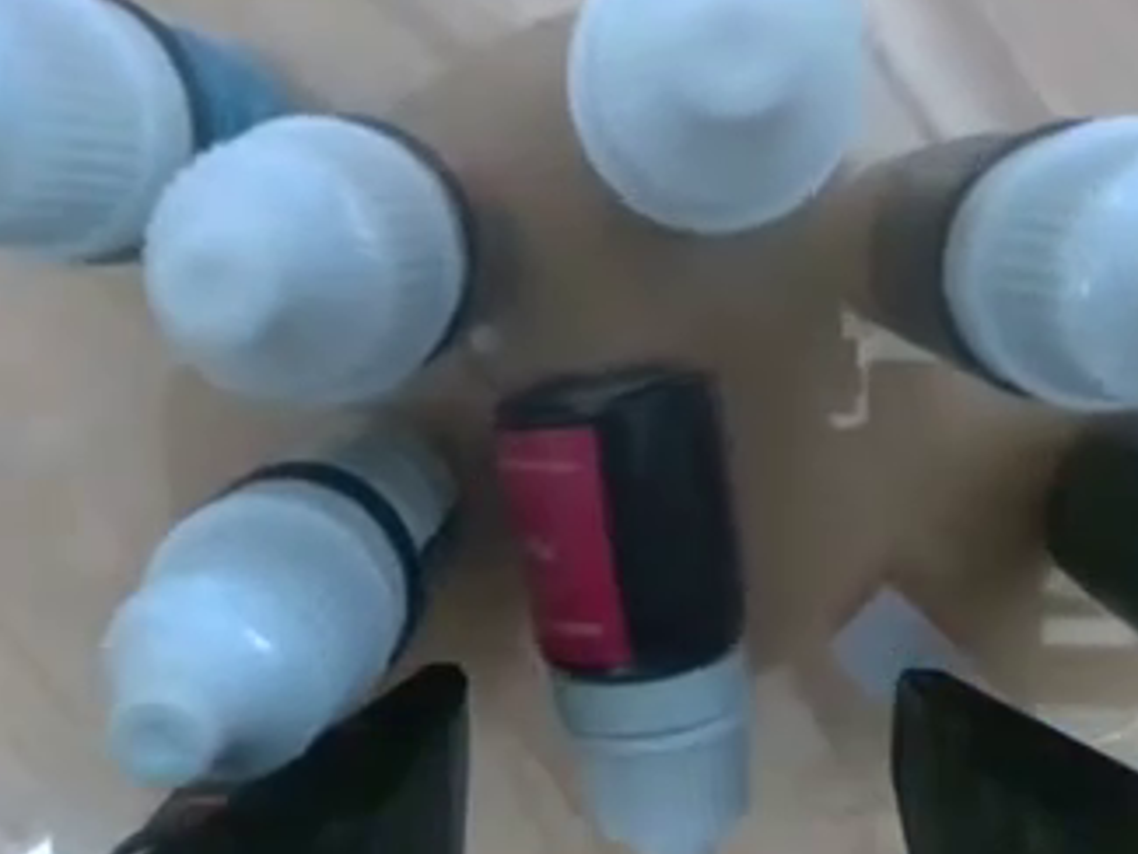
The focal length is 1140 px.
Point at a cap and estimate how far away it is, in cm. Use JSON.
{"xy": [716, 61], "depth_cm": 5.9}
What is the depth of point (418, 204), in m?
0.071
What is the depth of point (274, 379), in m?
0.067
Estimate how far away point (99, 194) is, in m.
0.068
